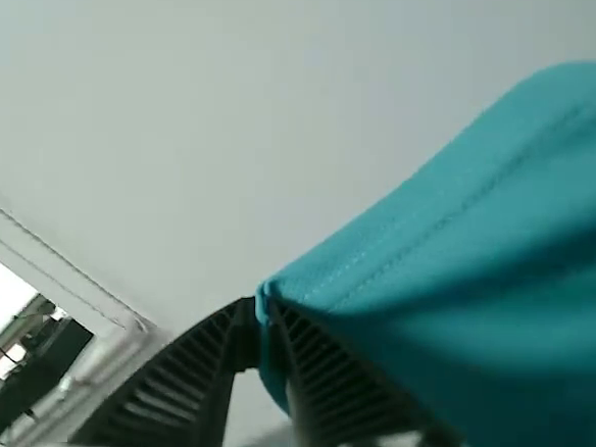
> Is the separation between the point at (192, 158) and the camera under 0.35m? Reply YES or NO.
NO
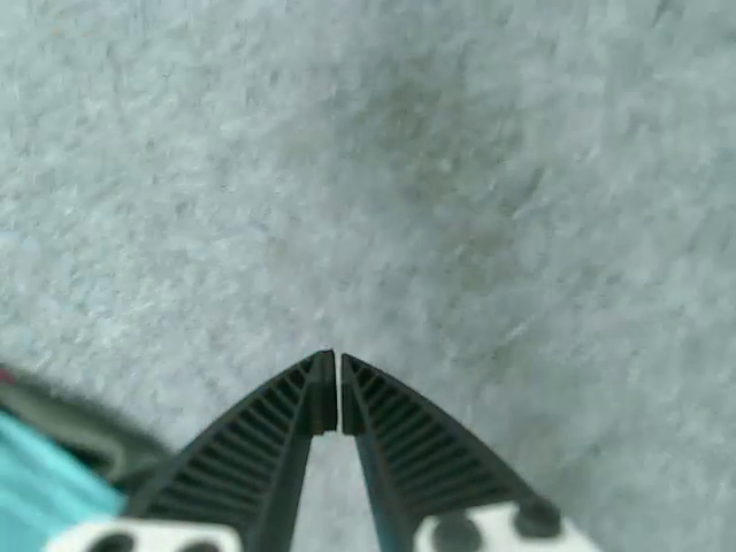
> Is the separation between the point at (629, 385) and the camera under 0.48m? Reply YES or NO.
YES
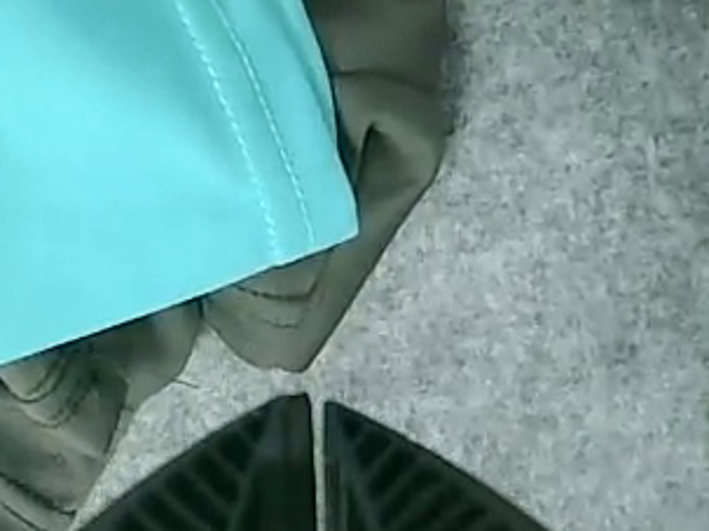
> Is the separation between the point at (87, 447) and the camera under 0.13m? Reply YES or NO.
NO
